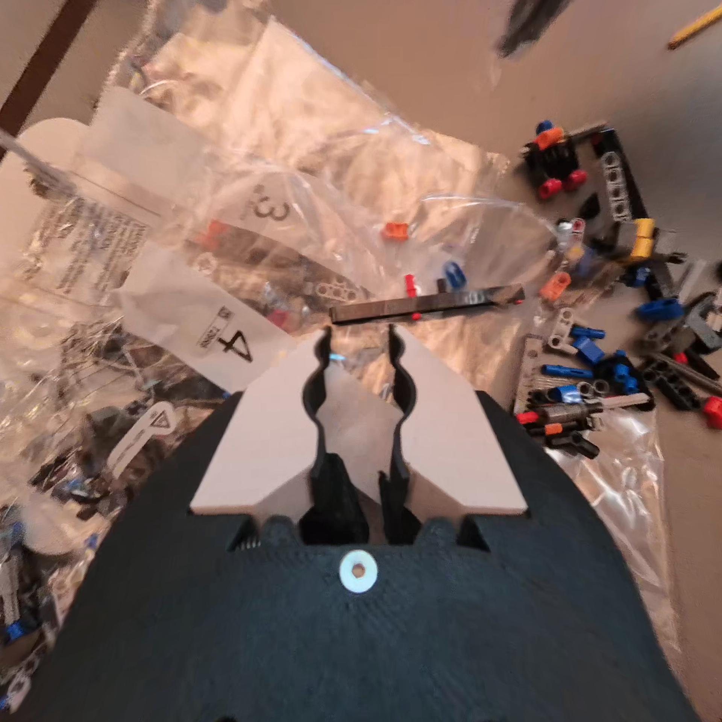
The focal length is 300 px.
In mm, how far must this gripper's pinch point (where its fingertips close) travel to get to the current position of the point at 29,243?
179

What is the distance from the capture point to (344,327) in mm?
163

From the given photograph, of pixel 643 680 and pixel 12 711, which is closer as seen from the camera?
pixel 643 680

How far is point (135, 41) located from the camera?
0.578 ft

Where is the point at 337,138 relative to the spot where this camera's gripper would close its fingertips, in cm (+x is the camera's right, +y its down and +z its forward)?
(-1.4, -11.7, 2.9)

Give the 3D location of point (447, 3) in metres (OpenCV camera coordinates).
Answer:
(0.053, -0.220, 0.186)

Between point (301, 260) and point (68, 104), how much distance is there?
0.633ft

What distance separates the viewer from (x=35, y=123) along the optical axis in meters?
0.189

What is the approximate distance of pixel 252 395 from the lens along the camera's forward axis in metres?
0.092

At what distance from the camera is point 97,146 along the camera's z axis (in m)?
0.155

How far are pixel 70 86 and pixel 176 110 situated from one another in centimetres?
9.9

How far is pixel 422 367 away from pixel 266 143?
0.548 feet

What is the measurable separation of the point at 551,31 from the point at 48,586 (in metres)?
0.418

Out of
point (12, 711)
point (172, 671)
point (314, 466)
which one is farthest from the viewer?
point (12, 711)

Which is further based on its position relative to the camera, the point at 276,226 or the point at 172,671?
the point at 276,226

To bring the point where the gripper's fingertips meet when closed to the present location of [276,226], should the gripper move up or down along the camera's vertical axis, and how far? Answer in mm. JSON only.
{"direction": "up", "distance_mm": 55}

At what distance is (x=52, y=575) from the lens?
0.160 m

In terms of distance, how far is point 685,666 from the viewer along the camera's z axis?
14.8cm

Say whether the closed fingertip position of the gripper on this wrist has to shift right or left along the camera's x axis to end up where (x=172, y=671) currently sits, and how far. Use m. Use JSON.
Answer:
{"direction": "left", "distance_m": 0.025}

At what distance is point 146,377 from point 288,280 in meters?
0.085

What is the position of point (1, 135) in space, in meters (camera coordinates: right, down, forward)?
(-0.150, -0.094, 0.127)

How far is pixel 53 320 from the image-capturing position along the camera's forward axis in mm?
165

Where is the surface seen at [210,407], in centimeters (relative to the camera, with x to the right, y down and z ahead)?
(-7.1, 2.2, 14.3)

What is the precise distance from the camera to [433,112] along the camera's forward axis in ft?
0.594

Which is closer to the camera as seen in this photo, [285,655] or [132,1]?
[285,655]

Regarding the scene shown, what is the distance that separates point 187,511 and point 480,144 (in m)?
0.223

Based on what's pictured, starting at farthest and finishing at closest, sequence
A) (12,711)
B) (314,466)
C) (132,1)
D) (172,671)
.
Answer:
(132,1) → (12,711) → (314,466) → (172,671)
